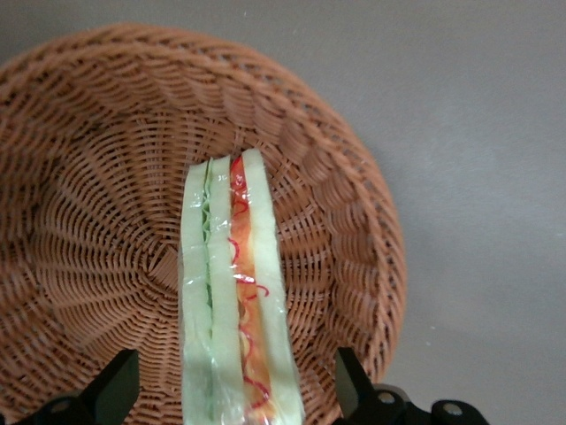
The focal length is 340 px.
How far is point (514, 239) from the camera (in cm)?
24.3
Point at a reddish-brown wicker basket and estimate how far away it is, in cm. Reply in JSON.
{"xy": [87, 177], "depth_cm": 22.9}
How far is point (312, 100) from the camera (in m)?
0.175
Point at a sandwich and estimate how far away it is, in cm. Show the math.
Position in the image: (232, 293)
Edge pixels: (179, 292), (284, 286)
Apparent size = sqrt((284 - 179)**2 + (292 - 286)**2) = 105 px
True size ~ 5.1 cm
Distance = focal length * true size / apparent size = 340 * 5.1 / 105 = 16.5 cm
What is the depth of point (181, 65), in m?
0.179
